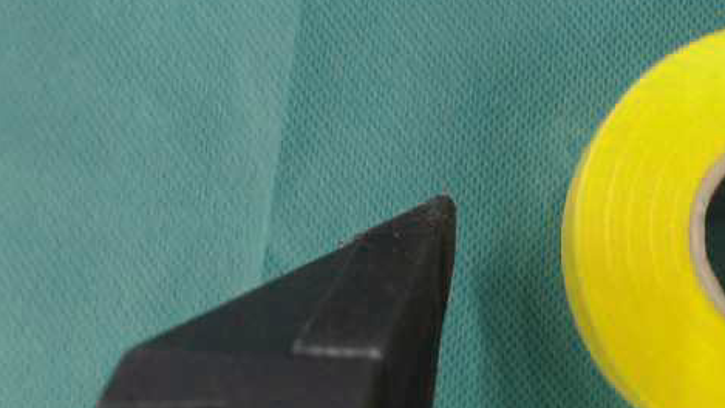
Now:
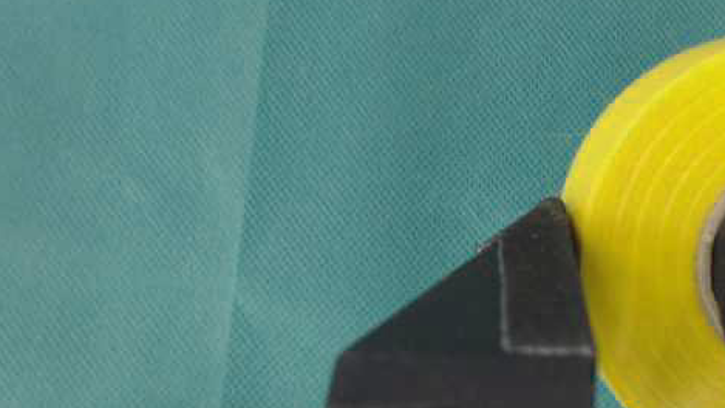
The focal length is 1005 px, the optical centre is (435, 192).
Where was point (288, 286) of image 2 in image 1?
[332, 230]
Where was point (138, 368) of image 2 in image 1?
[147, 325]
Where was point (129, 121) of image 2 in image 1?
[145, 27]
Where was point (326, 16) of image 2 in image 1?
out of view
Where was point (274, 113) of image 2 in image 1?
[321, 20]
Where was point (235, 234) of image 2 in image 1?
[270, 165]
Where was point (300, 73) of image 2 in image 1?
out of view
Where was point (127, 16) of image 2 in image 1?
out of view
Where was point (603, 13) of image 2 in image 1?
out of view
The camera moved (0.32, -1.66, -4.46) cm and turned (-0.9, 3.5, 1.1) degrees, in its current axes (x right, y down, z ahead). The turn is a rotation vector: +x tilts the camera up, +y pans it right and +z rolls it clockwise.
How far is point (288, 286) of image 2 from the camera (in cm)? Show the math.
In image 1: (332, 230)
Lens distortion: small
Corrected for the turn = (332, 230) rotated by (0.9, -3.5, -1.1) degrees = (270, 217)
Disparity in y = 217 - 286 = -69 px
Pixels from centre = 217 - 192 = 25 px
Depth = (focal length * move down - pixels from centre * move ahead) / disparity = (1005 * (-1.66) - 25 * (-4.46)) / (-69) = (-1668.3 - (-111.5)) / (-69) = -1556.8 / (-69) = 22.6 cm
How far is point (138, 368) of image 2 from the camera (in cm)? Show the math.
In image 1: (147, 325)
Lens distortion: small
Corrected for the turn = (147, 325) rotated by (0.9, -3.5, -1.1) degrees = (82, 318)
Disparity in x = 82 - 138 = -56 px
Pixels from centre = 82 - 435 = -353 px
Depth = (focal length * move right - pixels from centre * move ahead) / disparity = (1005 * 0.32 - (-353) * (-4.46)) / (-56) = (321.6 - 1574.38) / (-56) = -1252.78 / (-56) = 22.4 cm
